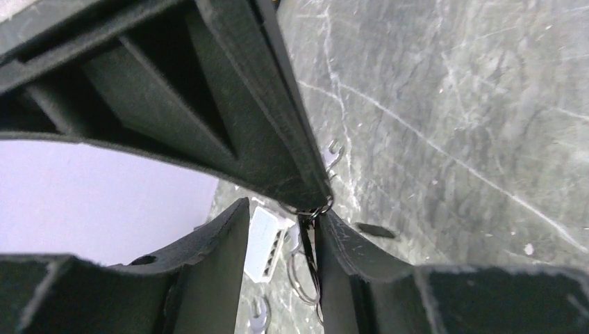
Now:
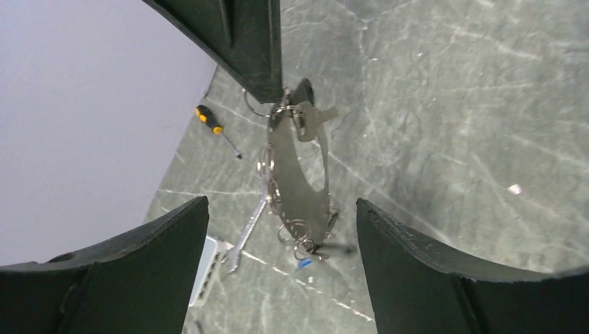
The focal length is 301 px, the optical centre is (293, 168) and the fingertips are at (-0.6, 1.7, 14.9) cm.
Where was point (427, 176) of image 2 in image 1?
[533, 141]
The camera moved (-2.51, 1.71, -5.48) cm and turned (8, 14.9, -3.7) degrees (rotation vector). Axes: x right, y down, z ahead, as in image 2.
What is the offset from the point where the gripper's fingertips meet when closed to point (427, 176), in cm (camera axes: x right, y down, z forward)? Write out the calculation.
Same point in image 1: (533, 141)
Lens distortion: small
Without the rotation = (533, 141) rotated by (-8, -14.9, 3.7) degrees = (425, 195)
Shift in y = 195 − 176 = 19 px
Pixels from centre = 195 − 168 = 27 px
Depth = (focal length × move down − pixels from centre × move ahead) / shift = (301 × 1.71 − 27 × (-5.48)) / 19 = (514.71 − (-147.96)) / 19 = 662.67 / 19 = 34.9 cm
Right of the camera = (x − centre x) × depth / focal length = (427 − 293) × 34.9 / 301 = 15.5 cm
Down from the camera = (y − centre y) × depth / focal length = (176 − 168) × 34.9 / 301 = 0.9 cm
Offset = (right, down, depth) − fingertips = (15.5, 0.9, 34.9) − (-0.6, 1.7, 14.9) = (16.1, -0.8, 20.0) cm
Would the fingertips close on that exact spot? no
